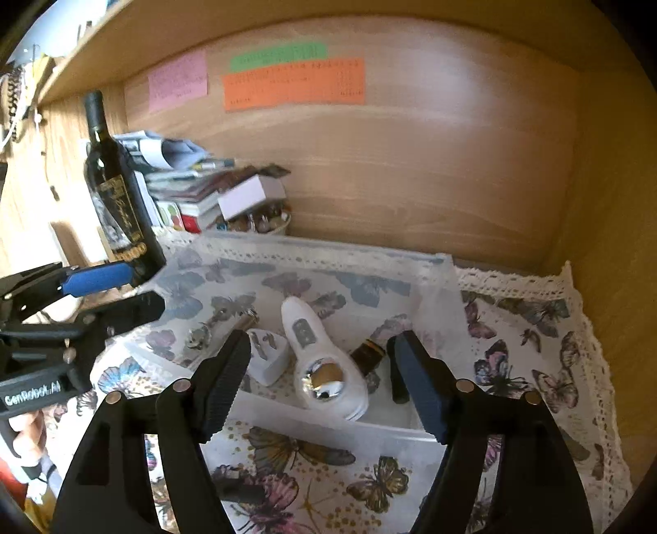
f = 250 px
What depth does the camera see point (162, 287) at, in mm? Roughly 279 mm.
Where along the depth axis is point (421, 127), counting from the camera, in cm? That's 26.0 cm.
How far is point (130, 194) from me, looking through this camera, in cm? I'd say 24.5 cm.
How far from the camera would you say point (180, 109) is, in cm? 30.8 cm, roughly.
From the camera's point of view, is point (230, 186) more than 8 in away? yes
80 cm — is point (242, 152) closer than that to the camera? yes
